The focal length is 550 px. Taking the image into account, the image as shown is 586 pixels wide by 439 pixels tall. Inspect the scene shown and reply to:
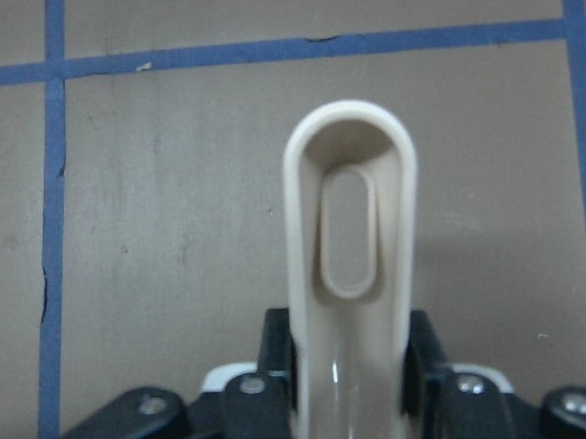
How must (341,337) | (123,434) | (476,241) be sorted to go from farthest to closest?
1. (476,241)
2. (341,337)
3. (123,434)

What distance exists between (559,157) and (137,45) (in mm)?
198

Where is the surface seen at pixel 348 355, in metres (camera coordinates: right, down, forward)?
(0.016, 0.040, 0.163)

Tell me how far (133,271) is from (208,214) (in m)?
0.043

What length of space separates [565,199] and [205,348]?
166 millimetres

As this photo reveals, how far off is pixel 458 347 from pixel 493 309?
21 millimetres

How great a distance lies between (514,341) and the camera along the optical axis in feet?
0.739

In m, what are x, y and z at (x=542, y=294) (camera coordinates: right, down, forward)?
(0.103, 0.031, 0.226)

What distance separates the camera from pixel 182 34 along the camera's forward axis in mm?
262

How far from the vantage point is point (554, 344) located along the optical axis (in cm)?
22.3

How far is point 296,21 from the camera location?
255mm

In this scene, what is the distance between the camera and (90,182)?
259 mm

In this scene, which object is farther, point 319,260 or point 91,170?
point 91,170

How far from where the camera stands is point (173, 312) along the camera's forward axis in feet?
0.809

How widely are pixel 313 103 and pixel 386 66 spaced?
37 mm

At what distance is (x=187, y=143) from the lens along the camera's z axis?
0.255 meters

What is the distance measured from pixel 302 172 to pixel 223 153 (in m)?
0.116

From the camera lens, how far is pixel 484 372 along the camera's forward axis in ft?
0.383

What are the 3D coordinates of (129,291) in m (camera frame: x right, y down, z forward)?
(-0.073, 0.032, 0.251)

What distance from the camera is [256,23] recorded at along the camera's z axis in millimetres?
257

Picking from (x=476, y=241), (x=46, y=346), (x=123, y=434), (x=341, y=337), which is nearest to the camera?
(x=123, y=434)

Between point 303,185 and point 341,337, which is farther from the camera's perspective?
point 341,337

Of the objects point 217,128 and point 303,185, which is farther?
point 217,128
